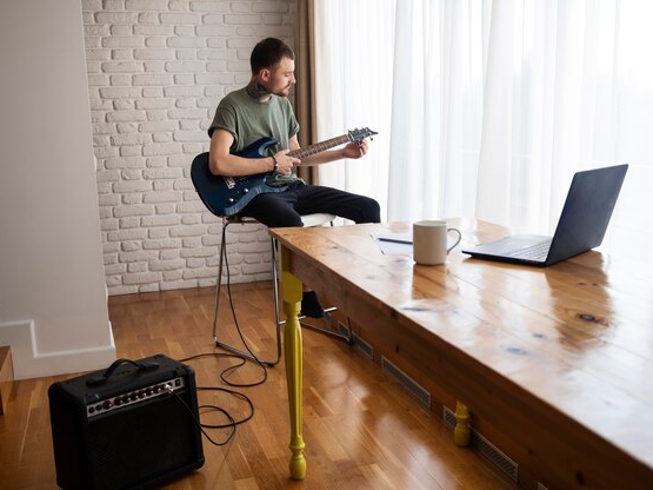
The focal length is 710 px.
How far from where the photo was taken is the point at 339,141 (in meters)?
3.12

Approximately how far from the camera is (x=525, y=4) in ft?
7.59

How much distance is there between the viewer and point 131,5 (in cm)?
410

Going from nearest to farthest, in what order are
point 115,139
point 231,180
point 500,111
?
point 500,111 → point 231,180 → point 115,139

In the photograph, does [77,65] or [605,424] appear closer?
[605,424]

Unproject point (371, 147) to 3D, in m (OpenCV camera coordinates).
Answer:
(0.23, -0.50, 3.63)

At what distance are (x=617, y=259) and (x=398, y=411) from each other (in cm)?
113

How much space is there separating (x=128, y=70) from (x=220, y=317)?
1584 millimetres

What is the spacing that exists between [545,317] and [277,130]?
2273 millimetres

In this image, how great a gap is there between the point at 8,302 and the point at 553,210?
7.12 feet

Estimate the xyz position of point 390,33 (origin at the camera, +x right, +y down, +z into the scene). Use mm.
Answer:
(303, -1007, 3382)

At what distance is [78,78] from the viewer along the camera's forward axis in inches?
113

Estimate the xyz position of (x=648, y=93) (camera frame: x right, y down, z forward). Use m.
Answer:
(0.86, -0.40, 1.91)

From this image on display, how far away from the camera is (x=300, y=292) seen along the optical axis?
201cm

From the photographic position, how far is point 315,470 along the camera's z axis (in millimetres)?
2125

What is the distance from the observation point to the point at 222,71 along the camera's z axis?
14.1ft

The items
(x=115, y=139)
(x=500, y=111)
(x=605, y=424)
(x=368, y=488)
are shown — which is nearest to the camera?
(x=605, y=424)

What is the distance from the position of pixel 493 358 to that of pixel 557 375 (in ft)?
0.31

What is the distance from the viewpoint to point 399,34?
123 inches

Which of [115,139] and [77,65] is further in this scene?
[115,139]

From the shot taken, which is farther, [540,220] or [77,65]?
[77,65]

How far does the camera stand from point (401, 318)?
123 centimetres

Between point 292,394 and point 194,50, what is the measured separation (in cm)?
280
